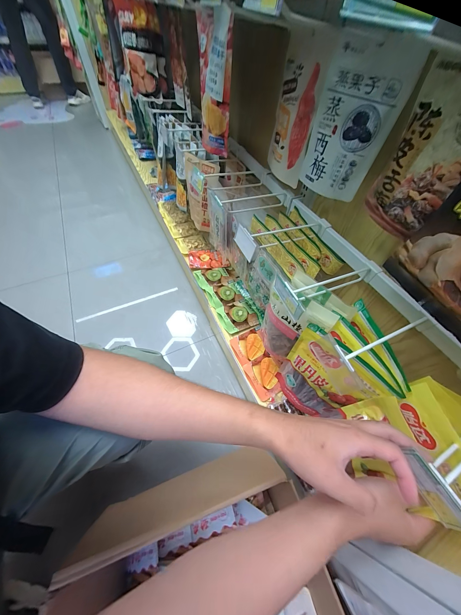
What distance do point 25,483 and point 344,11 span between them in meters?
0.633

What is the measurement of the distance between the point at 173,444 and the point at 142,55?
139.8cm

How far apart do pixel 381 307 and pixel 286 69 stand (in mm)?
537

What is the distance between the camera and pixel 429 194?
0.897ft

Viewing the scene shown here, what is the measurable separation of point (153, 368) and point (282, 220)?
1.590 feet

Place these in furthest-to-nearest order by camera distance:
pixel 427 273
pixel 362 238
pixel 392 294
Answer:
1. pixel 362 238
2. pixel 392 294
3. pixel 427 273

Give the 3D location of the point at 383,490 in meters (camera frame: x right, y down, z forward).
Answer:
(0.186, 0.221, 0.260)

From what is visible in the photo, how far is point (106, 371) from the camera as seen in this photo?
0.255 meters

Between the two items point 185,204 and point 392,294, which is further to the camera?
point 185,204

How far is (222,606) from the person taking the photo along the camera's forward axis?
0.653 feet

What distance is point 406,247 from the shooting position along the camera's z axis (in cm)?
30.8

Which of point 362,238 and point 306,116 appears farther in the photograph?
point 362,238

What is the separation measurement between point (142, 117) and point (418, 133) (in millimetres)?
1438

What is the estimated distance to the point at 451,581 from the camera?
20.1 centimetres

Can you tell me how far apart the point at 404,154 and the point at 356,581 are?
539mm

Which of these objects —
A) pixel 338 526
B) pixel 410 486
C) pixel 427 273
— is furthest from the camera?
pixel 427 273

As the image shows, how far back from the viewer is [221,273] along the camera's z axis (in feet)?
2.834

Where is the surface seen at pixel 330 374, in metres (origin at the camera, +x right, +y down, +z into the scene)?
(0.183, 0.124, 0.397)

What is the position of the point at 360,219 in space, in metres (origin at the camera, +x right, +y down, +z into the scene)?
(0.287, -0.196, 0.477)

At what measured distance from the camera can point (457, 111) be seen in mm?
236

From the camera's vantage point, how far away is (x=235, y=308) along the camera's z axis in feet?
2.489

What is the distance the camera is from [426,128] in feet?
0.860

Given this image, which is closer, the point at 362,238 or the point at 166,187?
the point at 362,238
